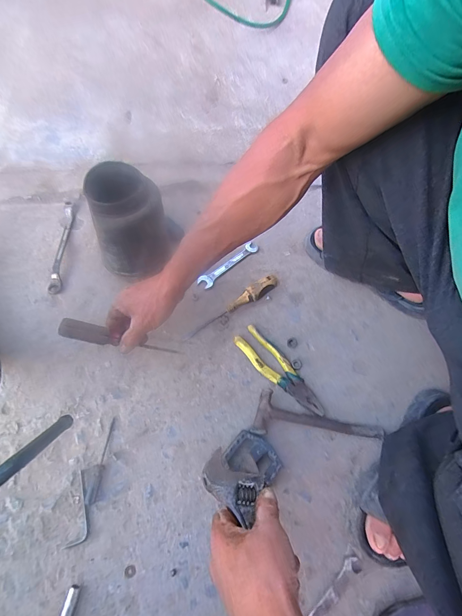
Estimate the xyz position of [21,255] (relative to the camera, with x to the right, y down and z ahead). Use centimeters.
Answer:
(-43.6, -11.0, 63.5)

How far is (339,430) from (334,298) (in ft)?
0.83

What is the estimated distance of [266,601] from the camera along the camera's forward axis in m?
0.24

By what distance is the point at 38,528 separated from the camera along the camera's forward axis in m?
0.45

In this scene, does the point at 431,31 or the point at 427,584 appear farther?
the point at 427,584

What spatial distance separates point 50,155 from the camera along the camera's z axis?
0.72 metres

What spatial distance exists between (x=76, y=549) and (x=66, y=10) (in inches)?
43.89

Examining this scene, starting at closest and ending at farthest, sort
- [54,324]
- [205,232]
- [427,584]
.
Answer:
[427,584] → [205,232] → [54,324]

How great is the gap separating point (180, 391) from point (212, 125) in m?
0.62

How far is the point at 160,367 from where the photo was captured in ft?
1.81

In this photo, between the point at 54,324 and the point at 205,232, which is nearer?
the point at 205,232

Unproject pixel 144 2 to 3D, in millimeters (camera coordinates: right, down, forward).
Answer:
(-212, -750, 749)

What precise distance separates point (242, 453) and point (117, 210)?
17.13 inches

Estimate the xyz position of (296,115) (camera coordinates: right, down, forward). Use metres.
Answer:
(0.069, -0.201, 0.319)

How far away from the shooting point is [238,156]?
0.75 m

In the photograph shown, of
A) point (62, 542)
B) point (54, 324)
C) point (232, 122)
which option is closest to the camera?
point (62, 542)

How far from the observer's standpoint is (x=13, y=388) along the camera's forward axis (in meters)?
0.52

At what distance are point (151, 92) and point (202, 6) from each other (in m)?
0.27

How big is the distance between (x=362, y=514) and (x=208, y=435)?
25.8 centimetres

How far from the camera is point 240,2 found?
77.5 cm

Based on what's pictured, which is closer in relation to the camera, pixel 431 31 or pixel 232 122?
pixel 431 31

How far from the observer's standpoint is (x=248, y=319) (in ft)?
1.96

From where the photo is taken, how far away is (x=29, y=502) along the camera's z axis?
46.3 centimetres
